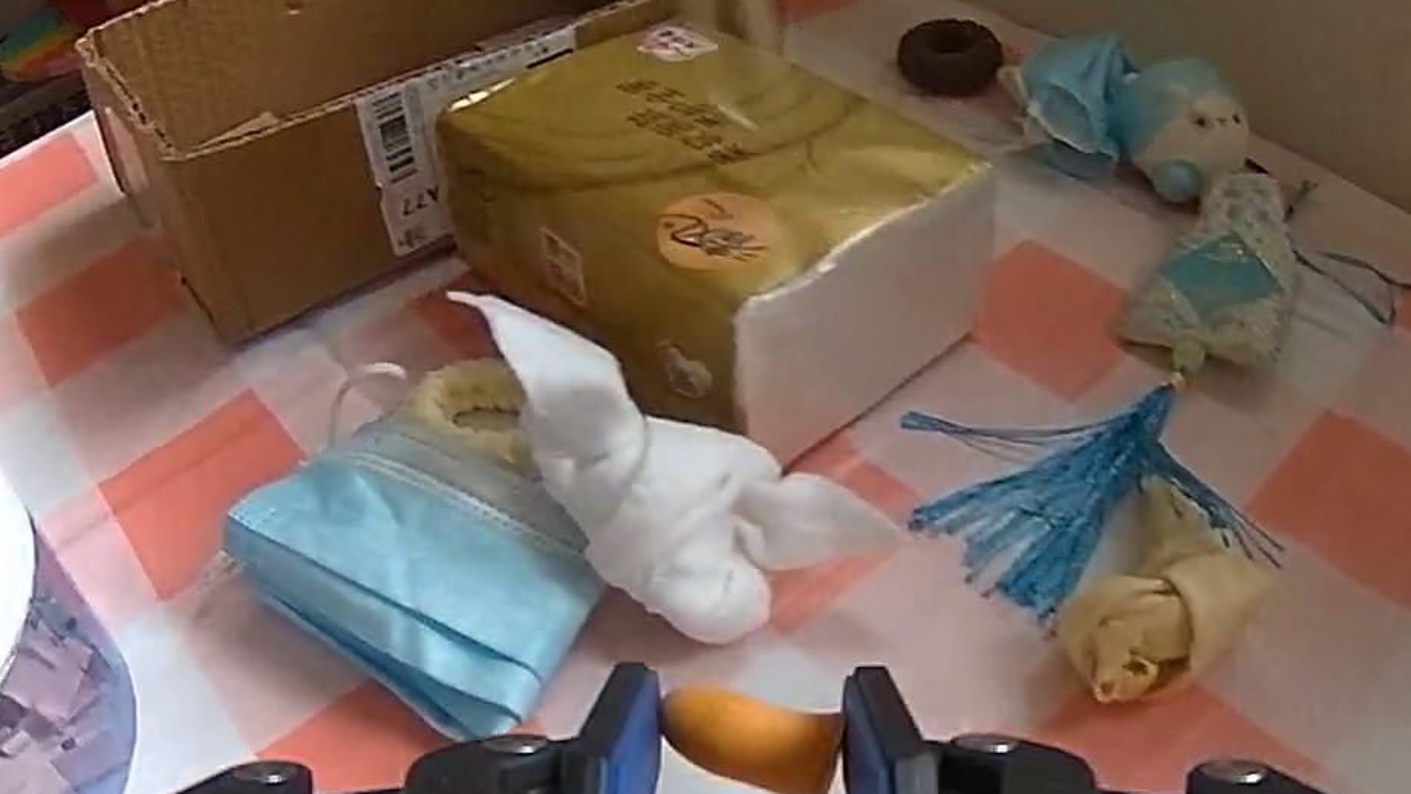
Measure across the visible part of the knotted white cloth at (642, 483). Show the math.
Actual size ≈ 3.5 cm
Endpoints: (594, 567), (677, 422)
Size in the image = √((677 − 594)² + (567 − 422)²) = 167 px
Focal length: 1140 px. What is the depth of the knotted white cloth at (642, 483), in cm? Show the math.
Depth = focal length × actual size ÷ size in the image = 1140 × 3.5 ÷ 167 = 23.9 cm
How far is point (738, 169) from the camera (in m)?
0.28
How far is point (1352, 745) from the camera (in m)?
0.23
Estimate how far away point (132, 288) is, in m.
0.35
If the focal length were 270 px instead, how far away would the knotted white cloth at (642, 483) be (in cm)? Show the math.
Depth = focal length × actual size ÷ size in the image = 270 × 3.5 ÷ 167 = 5.7 cm
